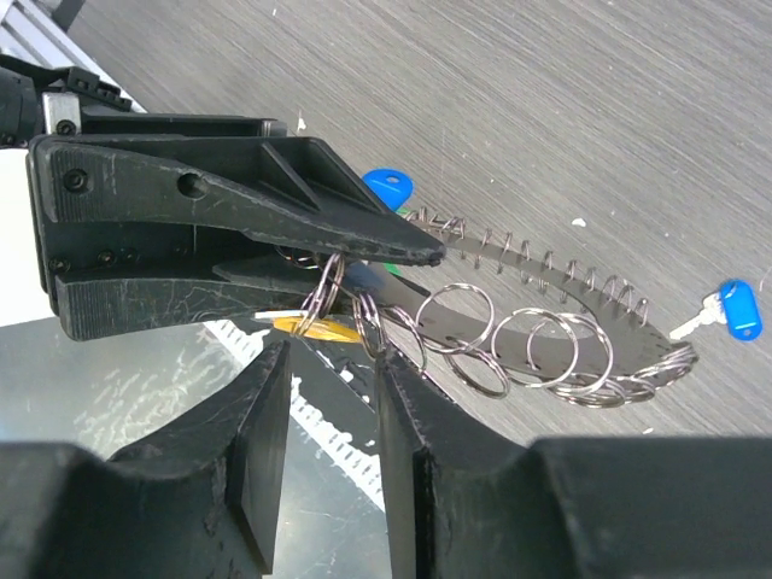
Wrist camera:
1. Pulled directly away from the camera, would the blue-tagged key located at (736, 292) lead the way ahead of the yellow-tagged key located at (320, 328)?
yes
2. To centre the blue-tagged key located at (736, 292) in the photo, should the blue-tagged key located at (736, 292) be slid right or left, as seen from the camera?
left
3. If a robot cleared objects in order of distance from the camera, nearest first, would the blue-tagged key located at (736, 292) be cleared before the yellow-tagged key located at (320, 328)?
no
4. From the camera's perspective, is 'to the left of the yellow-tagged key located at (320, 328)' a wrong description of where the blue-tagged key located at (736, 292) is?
yes
